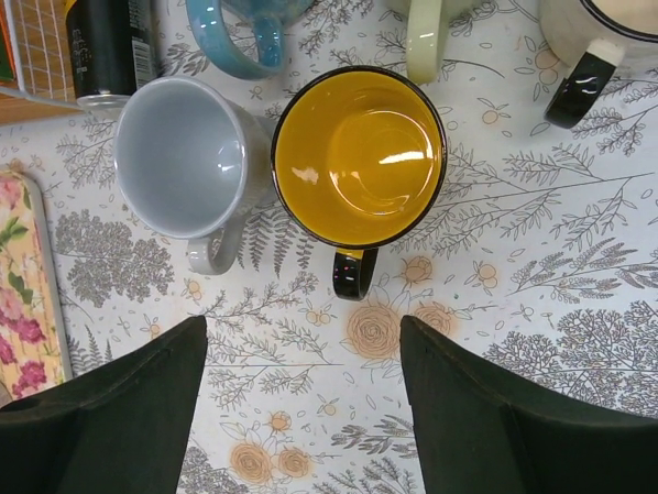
[request] If the camera image were accidentally flipped horizontally once, which side of the gripper would the handle at pixel (578,92) be on, right or left?
[reply] Left.
[request] With the camera looking straight north, which compass direction, east or west, leads from the handle at pixel (578,92) toward the blue mug at pixel (267,15)?
[reply] West.
[request] If the can at pixel (111,43) gets picked up only if it is not farther from the camera than the handle at pixel (578,92), does the can at pixel (111,43) get picked up?
[reply] No.
[request] If this photo were turned upside down, would the blue mug at pixel (267,15) show up to the right or left of the can at pixel (111,43)?
[reply] Left.
